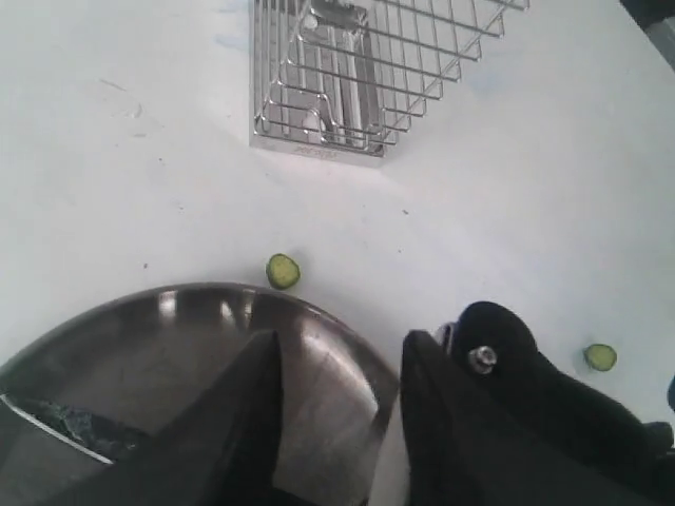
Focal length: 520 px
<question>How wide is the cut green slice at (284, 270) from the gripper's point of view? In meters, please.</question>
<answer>0.02 meters</answer>
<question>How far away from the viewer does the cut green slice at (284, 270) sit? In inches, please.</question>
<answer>12 inches</answer>
